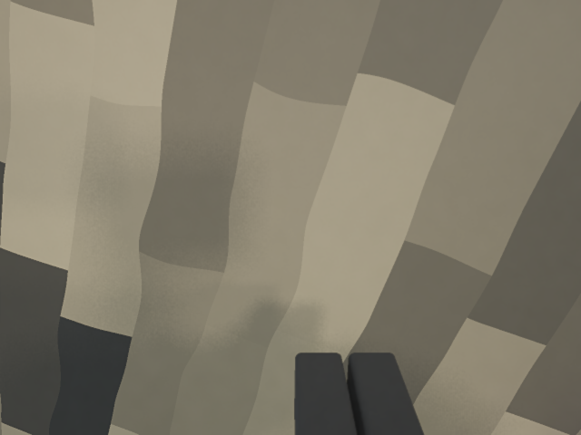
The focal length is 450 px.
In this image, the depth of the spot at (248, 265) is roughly 11.3 cm.
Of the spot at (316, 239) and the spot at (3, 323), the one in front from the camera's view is the spot at (316, 239).
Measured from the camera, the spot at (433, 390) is 11.6 cm away.
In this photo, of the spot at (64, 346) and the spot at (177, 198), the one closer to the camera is the spot at (177, 198).
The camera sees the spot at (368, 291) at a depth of 10.9 cm.
